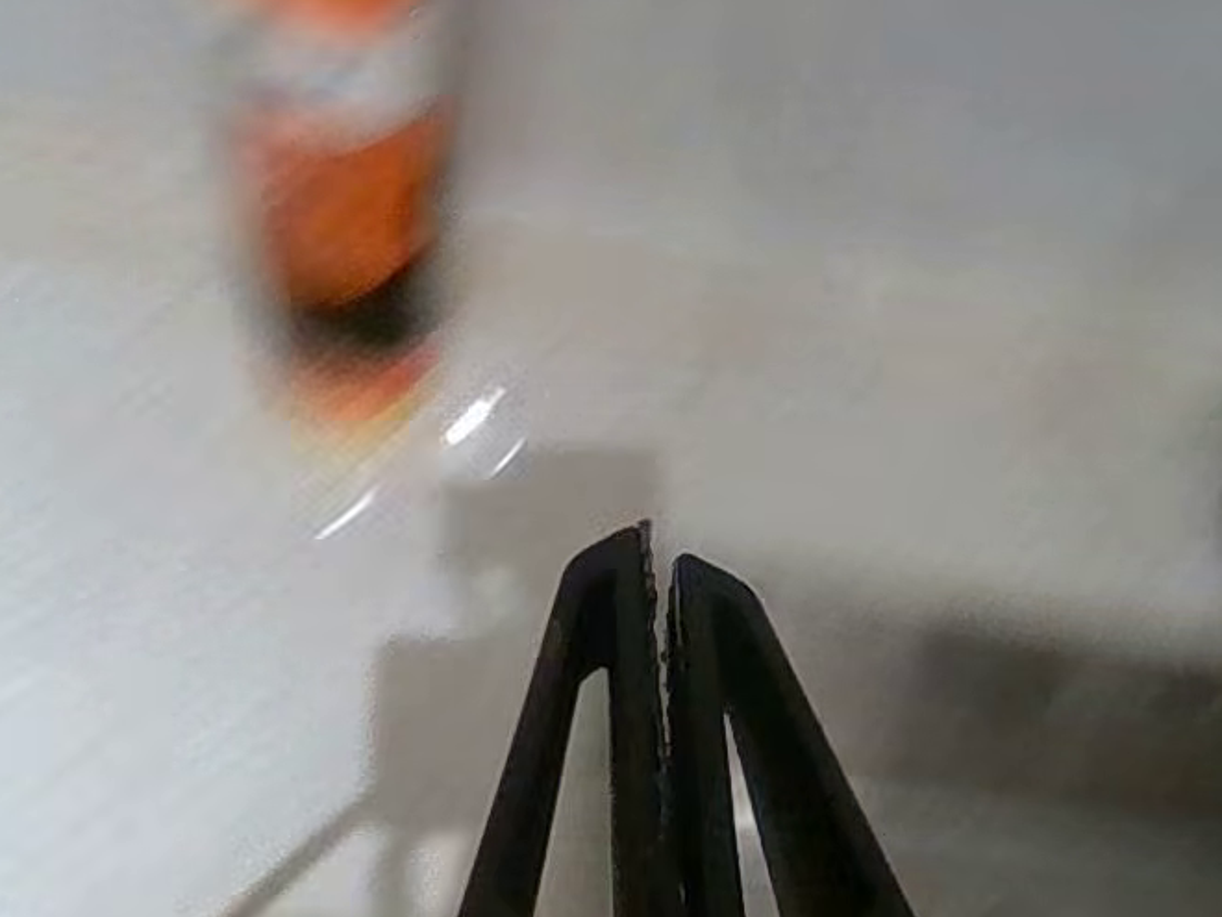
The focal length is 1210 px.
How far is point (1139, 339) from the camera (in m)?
0.452
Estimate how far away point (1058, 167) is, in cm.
38.7
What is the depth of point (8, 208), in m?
0.409
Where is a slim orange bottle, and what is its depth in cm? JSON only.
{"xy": [343, 73], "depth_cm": 26.2}
